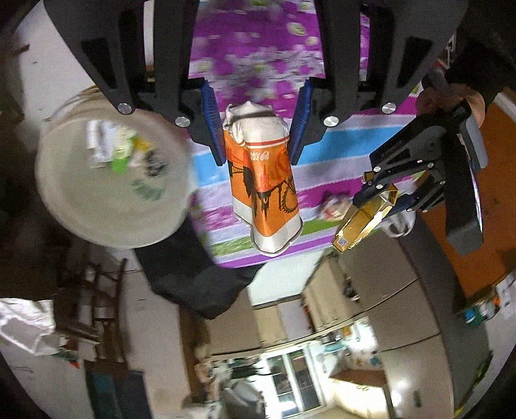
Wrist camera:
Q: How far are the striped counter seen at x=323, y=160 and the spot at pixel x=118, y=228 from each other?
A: around 38.9 cm
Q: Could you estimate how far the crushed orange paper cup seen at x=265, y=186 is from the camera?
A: around 10.9 cm
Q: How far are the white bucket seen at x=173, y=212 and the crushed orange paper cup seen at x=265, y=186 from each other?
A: around 22.5 cm
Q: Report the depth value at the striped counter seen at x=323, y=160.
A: around 33.1 cm
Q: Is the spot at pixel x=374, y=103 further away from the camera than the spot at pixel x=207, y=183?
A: no
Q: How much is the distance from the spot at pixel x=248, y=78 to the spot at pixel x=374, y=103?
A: around 19.0 cm
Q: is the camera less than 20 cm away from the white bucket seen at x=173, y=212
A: no
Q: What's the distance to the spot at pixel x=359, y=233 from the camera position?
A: around 21.5 cm
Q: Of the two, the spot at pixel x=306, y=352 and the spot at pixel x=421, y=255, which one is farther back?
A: the spot at pixel x=306, y=352
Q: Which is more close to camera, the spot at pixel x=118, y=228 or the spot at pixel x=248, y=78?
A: the spot at pixel x=248, y=78
